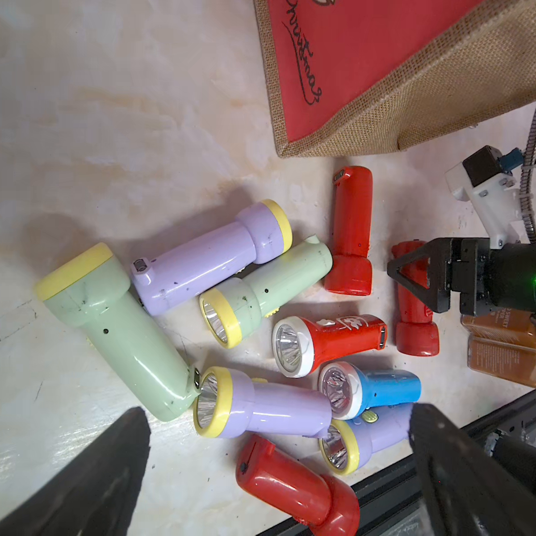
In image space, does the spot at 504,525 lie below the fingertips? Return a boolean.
True
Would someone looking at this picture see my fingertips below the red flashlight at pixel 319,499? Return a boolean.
False
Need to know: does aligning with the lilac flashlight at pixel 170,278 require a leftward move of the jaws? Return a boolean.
True
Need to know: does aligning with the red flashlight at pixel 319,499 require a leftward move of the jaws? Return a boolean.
False
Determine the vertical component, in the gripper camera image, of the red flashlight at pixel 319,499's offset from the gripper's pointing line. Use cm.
Down: 20.6 cm
